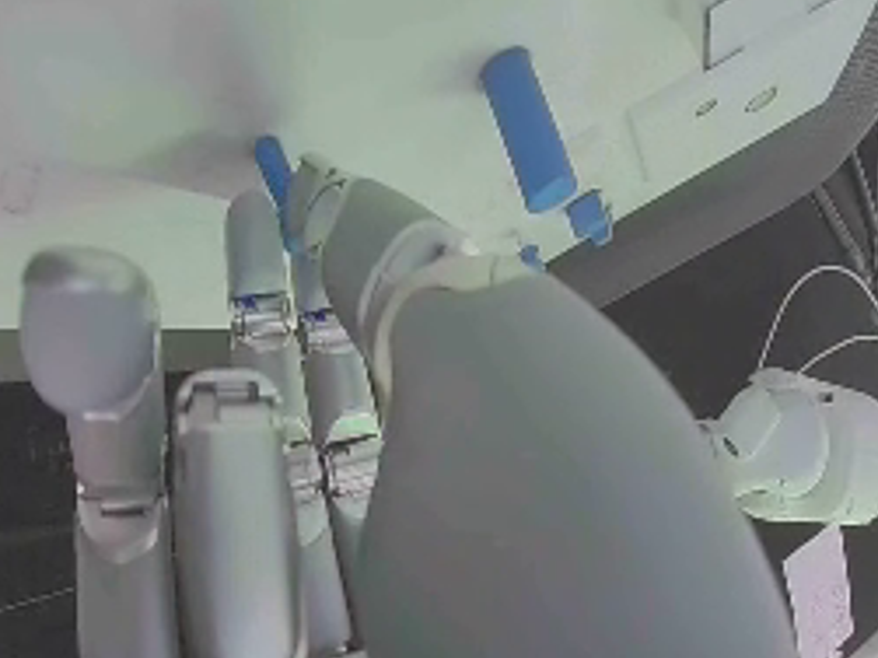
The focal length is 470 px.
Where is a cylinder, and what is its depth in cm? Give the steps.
Pixel: (529, 134)
Edge pixels: (499, 53), (555, 203)
Size in the image = sqrt((555 - 499)^2 + (203 - 53)^2) = 160 px
Actual size: about 4.2 cm
Depth = focal length * actual size / size in the image = 470 * 4.2 / 160 = 12.3 cm
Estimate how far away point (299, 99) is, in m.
0.130
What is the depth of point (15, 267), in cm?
12.5
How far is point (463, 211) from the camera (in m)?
0.245
